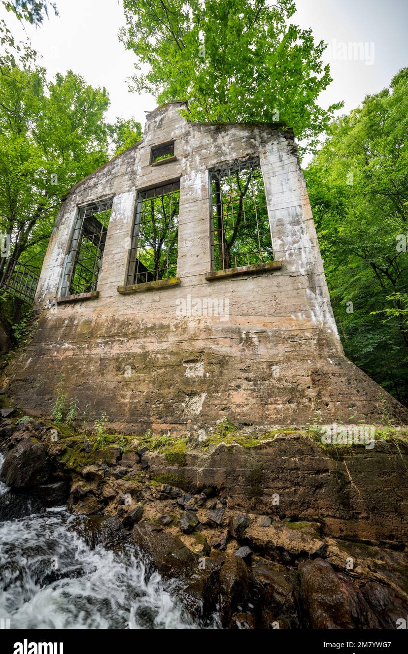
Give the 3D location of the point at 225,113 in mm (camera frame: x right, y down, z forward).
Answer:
(610, -6130, 7211)

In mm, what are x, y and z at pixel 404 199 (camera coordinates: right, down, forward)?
(6990, -4419, 8745)

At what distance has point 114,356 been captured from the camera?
16.9ft

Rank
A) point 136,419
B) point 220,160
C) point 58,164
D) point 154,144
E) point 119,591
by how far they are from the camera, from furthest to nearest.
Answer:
point 58,164 → point 154,144 → point 220,160 → point 136,419 → point 119,591

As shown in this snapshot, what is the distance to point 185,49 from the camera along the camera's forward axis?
278 inches

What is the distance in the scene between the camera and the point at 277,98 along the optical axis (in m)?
6.70

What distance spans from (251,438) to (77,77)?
57.1ft

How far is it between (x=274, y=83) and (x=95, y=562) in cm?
1037

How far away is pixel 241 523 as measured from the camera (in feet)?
9.67

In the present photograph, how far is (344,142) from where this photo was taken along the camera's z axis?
40.1 ft

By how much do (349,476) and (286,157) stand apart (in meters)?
5.76

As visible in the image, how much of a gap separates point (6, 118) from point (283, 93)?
11.0 metres

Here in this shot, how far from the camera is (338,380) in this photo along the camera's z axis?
11.5 feet

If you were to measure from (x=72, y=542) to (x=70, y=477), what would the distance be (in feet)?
3.80

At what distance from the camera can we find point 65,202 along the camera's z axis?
8.05m

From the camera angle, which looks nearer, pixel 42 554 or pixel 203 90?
pixel 42 554

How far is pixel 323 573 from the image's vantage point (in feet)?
7.33

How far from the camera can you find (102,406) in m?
4.80

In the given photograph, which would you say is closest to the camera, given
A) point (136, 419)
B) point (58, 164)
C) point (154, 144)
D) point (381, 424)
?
point (381, 424)

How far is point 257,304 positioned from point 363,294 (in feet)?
18.3

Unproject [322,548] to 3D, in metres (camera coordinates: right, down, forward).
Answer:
(1.24, 2.34, 2.57)

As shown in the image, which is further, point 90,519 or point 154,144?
point 154,144
